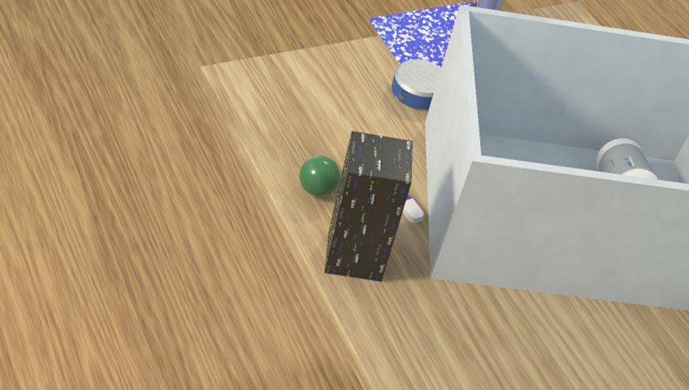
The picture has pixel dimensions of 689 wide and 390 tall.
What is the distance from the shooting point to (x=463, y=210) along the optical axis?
4.142 feet

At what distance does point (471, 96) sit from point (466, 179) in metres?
0.12

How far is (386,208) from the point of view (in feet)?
4.07

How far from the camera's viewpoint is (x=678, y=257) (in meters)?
1.31

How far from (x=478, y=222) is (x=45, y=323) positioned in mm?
1025

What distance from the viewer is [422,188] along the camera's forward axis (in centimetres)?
146.8

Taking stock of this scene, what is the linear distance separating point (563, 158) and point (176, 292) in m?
0.87

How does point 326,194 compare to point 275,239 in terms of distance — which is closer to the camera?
point 326,194

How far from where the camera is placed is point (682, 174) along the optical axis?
61.19 inches

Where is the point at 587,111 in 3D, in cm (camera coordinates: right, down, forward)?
(35.6, -12.2, 152.4)

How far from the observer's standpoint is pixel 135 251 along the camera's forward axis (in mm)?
2114

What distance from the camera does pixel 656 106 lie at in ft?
4.96

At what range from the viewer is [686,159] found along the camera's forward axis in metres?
1.55

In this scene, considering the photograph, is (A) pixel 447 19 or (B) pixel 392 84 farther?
(A) pixel 447 19

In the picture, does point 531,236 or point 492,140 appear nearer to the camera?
point 531,236

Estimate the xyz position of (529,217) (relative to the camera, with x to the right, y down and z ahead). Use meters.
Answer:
(0.225, 0.027, 1.267)

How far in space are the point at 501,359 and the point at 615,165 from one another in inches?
13.92
